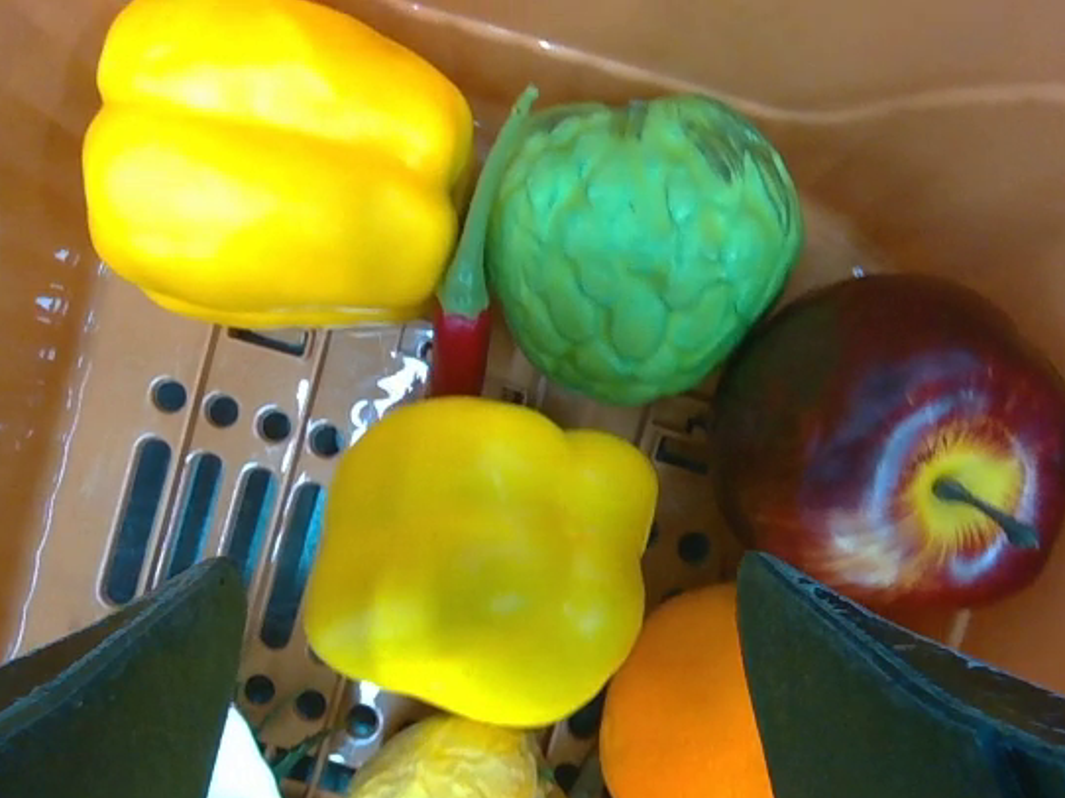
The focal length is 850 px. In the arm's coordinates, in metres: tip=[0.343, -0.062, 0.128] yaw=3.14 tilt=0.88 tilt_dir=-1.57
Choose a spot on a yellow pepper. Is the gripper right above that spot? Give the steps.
Yellow pepper: pixel (280, 136)
Going straight down, the gripper lands at: (489, 566)
Error right in the image ≈ -0.043 m
Error up in the image ≈ 0.089 m
Image right, in the arm's axes = (cos(yaw), sin(yaw)) = (cos(3.14), sin(3.14)) = (-1.000, 0.002)
Image up, in the arm's axes = (-sin(yaw), cos(yaw)) = (-0.002, -1.000)
Move = error right · image right + error up · image up = -0.043 · (-1.000, 0.002) + 0.089 · (-0.002, -1.000) = (0.043, -0.089) m
Goal = tip + move = (0.343, -0.062) + (0.043, -0.089) = (0.386, -0.151) m
Distance to move = √(0.043² + (-0.089)²) = 0.099 m
Lined up (within 0.02 m)? 0.099 ≥ 0.02, so no
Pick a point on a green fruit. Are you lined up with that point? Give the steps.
Green fruit: pixel (643, 238)
Going straight down, the gripper lands at: (489, 566)
Error right in the image ≈ 0.031 m
Error up in the image ≈ 0.065 m
Image right, in the arm's axes = (cos(yaw), sin(yaw)) = (cos(3.14), sin(3.14)) = (-1.000, 0.002)
Image up, in the arm's axes = (-sin(yaw), cos(yaw)) = (-0.002, -1.000)
Move = error right · image right + error up · image up = 0.031 · (-1.000, 0.002) + 0.065 · (-0.002, -1.000) = (-0.031, -0.065) m
Goal = tip + move = (0.343, -0.062) + (-0.031, -0.065) = (0.312, -0.127) m
Distance to move = √((-0.031)² + (-0.065)²) = 0.072 m
Lined up (within 0.02 m)? 0.072 ≥ 0.02, so no
